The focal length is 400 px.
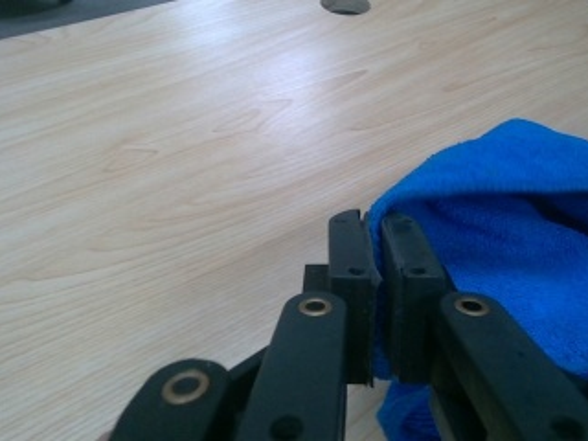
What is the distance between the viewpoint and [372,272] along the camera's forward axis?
0.08 m

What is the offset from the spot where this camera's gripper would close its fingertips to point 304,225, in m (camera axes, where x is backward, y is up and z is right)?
(-0.106, 0.005, -0.014)

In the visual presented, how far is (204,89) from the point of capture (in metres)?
0.30

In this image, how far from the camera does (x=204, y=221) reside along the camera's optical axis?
22.1 centimetres

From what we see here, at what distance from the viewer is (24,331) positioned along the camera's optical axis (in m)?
0.18

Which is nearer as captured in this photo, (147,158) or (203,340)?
(203,340)

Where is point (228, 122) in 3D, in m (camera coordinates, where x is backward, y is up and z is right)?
(-0.273, 0.066, -0.043)

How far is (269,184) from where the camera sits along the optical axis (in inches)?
9.34

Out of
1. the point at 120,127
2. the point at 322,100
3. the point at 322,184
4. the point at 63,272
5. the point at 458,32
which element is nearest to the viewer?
the point at 63,272

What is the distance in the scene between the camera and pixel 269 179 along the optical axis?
240 millimetres

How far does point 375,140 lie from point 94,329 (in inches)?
7.55

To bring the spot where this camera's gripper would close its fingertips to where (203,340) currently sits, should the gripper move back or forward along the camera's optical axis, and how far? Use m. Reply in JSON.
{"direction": "forward", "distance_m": 0.067}

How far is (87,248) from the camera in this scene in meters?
0.21

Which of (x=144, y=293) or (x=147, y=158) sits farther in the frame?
(x=147, y=158)

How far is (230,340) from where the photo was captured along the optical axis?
0.18 metres

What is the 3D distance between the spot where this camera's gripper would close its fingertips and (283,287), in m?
0.09

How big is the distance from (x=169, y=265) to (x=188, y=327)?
0.04 m

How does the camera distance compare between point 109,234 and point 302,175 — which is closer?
point 109,234

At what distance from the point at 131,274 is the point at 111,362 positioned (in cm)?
4.3

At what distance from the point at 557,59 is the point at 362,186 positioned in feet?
0.81

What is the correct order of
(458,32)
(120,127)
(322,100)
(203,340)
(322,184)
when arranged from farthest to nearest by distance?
(458,32) → (322,100) → (120,127) → (322,184) → (203,340)

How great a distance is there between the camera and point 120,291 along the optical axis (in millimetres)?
195

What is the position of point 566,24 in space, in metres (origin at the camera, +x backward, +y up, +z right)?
(-0.373, 0.196, 0.272)

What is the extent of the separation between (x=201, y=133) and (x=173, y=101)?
0.135ft

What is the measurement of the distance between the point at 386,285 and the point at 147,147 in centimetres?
21.2

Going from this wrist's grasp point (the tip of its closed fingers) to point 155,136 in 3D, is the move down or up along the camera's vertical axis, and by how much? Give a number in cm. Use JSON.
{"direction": "up", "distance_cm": 6.1}

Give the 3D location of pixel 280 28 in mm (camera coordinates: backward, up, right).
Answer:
(-355, 170, -12)
